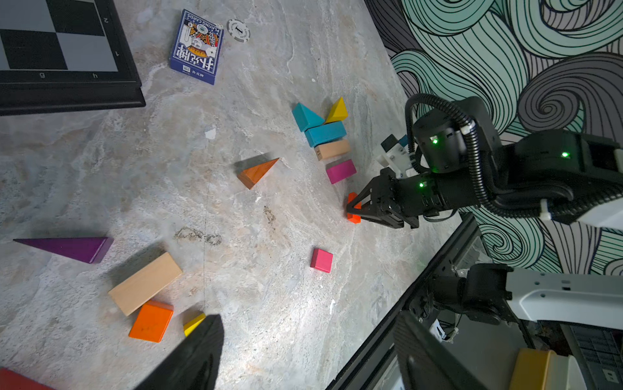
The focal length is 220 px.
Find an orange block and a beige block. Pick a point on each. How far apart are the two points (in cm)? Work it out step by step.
Orange block: pixel (150, 325), depth ≈ 21.9 cm
Beige block: pixel (141, 286), depth ≈ 22.2 cm
Gap across the image ≈ 3.7 cm
Depth gap = 22.2 - 21.9 = 0.3 cm
Total distance = sqrt(gap across the image^2 + depth gap^2) = sqrt(3.7^2 + 0.3^2) = 3.7 cm
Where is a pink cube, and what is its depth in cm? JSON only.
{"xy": [342, 171], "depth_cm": 42.1}
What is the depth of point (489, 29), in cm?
49.9
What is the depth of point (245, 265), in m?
0.30
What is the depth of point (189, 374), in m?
0.07
